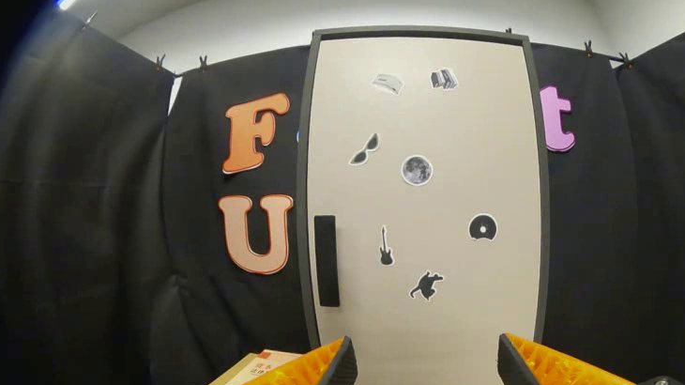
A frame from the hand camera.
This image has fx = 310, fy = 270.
estimated 3D distance, pixel x=194, y=290 to the shoe cabinet door located at x=422, y=230:
101cm.
the shoe cabinet door located at x=422, y=230 depth (from camera):
39cm.
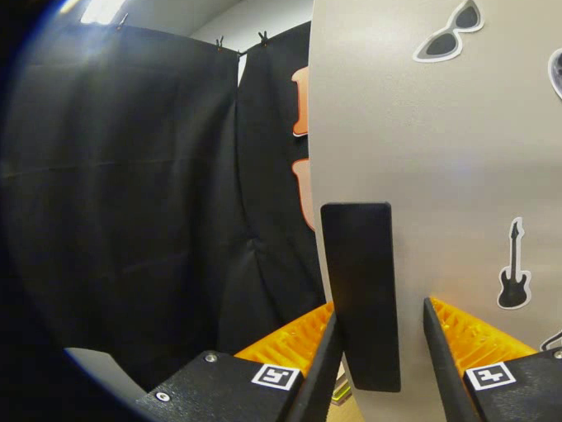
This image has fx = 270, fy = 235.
estimated 3D distance, pixel x=234, y=88 to pixel x=219, y=314:
106cm.
pixel x=266, y=234 depth (from camera):
104cm.
